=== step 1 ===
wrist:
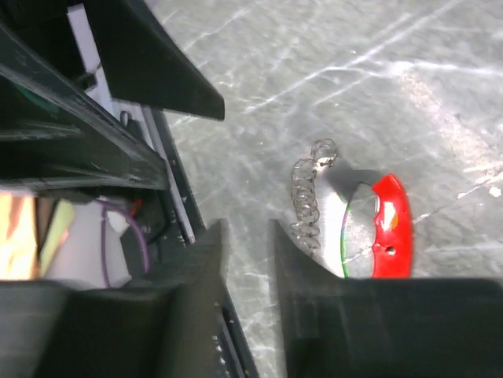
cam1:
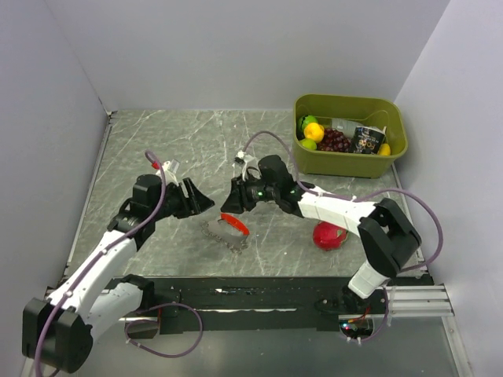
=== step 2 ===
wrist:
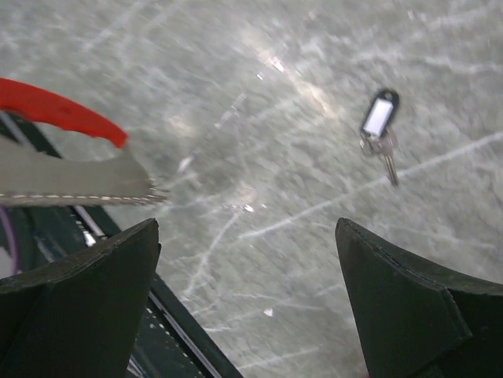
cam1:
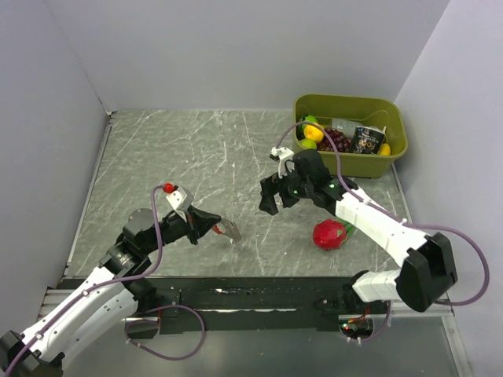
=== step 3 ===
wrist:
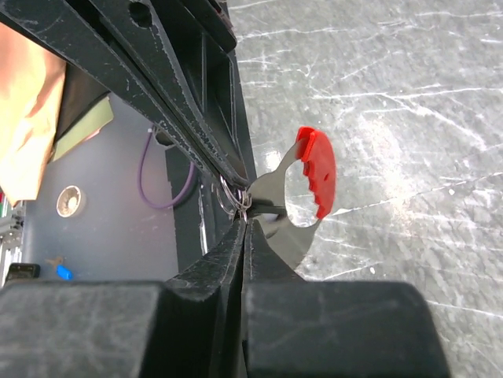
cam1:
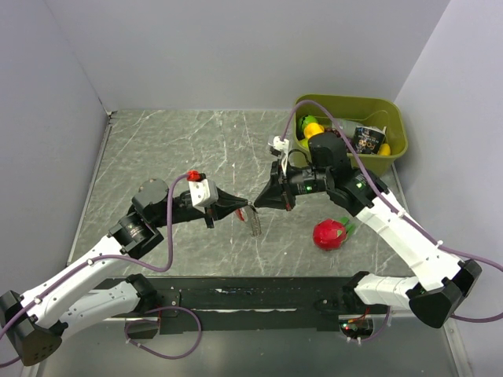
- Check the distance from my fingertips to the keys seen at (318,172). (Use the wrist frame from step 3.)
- Something like 2.4 in.
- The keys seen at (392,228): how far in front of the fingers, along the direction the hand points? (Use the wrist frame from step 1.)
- Something like 1.9 in.
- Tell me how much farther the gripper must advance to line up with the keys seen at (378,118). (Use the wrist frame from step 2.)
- 5.5 in in the pointing direction.
